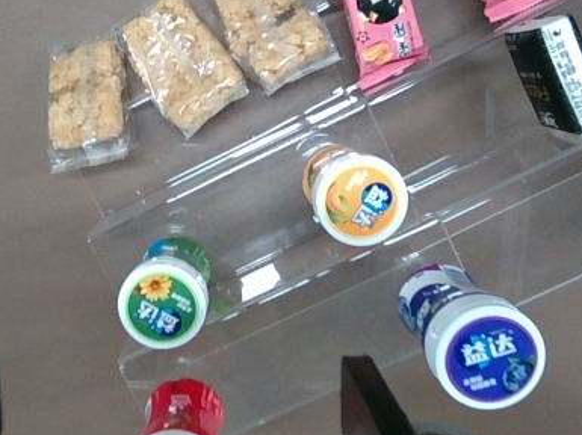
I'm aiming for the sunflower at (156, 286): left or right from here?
Left.
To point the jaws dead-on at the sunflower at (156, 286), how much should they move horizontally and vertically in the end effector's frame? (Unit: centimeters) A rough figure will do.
Left by 3 cm and down by 5 cm.
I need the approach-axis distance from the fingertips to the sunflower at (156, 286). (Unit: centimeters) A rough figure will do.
Approx. 20 cm.
